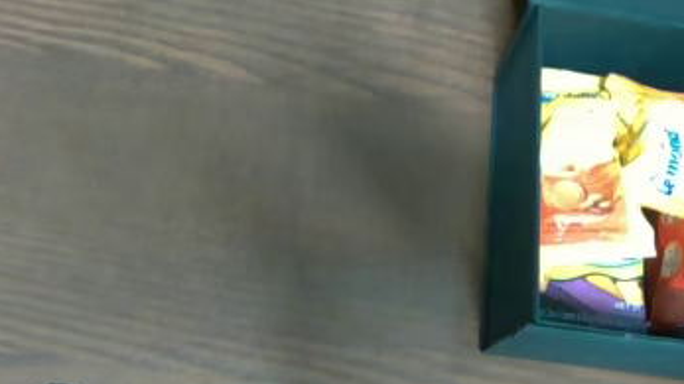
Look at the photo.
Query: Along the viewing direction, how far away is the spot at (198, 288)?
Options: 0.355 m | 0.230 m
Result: 0.355 m
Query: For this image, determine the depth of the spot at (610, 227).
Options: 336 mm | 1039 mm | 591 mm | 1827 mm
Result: 336 mm
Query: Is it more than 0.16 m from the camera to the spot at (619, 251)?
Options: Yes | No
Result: Yes
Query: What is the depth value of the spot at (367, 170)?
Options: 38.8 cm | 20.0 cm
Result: 38.8 cm
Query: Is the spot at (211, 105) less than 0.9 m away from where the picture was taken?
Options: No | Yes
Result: Yes
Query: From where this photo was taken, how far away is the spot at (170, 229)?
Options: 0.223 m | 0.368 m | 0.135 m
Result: 0.368 m
